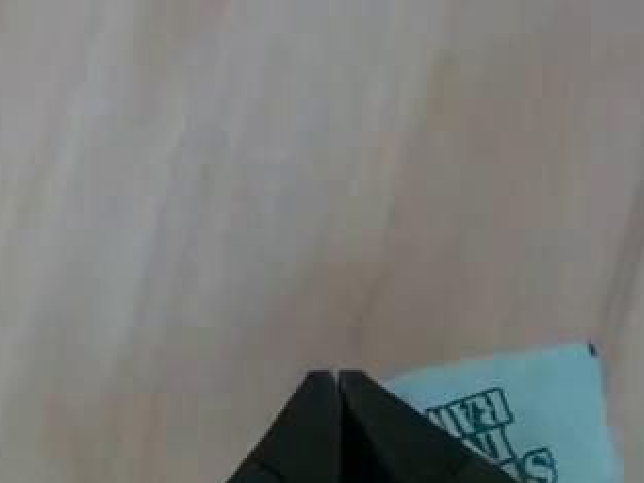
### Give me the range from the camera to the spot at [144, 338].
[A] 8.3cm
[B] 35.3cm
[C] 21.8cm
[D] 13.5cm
D

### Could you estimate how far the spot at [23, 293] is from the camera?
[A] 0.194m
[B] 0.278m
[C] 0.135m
C

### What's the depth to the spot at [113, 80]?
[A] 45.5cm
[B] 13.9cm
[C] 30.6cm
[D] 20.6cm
B

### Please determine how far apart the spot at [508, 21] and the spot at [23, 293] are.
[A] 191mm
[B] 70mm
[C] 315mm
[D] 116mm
D

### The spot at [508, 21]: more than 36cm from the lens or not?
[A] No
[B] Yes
A

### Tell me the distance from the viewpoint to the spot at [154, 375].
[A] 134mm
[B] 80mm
A

